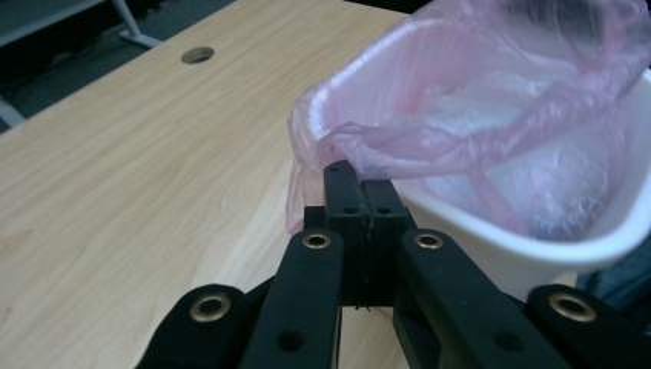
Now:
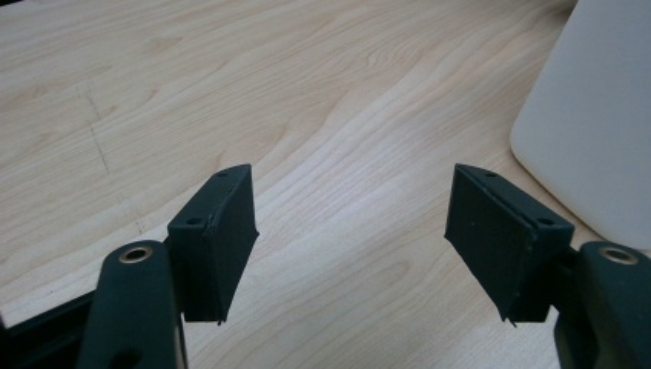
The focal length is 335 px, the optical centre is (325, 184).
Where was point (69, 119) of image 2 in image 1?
out of view
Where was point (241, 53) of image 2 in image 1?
[99, 231]
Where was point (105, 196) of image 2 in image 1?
out of view
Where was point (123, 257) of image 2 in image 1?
on the gripper
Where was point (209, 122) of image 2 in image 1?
[75, 329]
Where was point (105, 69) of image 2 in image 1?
out of view
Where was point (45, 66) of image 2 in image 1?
out of view
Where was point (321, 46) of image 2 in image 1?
[176, 200]
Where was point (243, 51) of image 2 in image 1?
[100, 228]
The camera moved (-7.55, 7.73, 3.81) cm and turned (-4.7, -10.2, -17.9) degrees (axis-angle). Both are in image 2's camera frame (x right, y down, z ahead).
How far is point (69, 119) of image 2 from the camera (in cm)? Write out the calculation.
Match in image 1: out of view, so can't triangulate
Estimated depth: about 25.2 cm
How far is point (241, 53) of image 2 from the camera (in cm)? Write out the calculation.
Match in image 1: (99, 231)
Lens distortion: small
Without the rotation = (99, 231) rotated by (4.7, 10.2, 17.9) degrees = (177, 144)
Shift in y = 144 - 53 = 91 px
Pixels from centre = 144 - 184 = -40 px
Depth = (focal length * move down - pixels from centre * move ahead) / shift = (335 * 7.73 - (-40) * 3.81) / 91 = (2589.55 - (-152.4)) / 91 = 2741.95 / 91 = 30.1 cm
